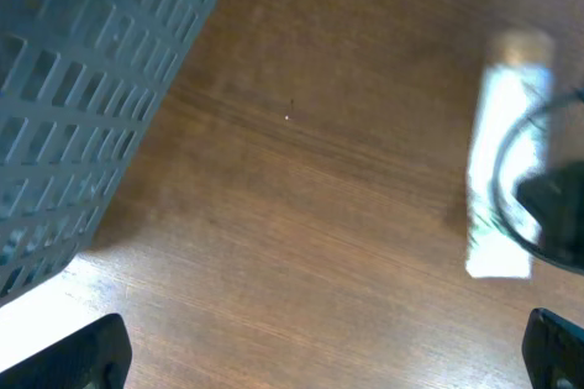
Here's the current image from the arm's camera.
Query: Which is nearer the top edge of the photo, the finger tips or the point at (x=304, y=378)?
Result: the finger tips
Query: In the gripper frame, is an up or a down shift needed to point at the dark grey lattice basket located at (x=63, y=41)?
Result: up
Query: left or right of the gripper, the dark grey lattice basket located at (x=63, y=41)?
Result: left
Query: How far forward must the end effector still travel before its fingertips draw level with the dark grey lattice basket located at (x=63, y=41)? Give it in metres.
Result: 0.140 metres
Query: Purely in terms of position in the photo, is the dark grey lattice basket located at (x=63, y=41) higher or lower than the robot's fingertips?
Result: higher
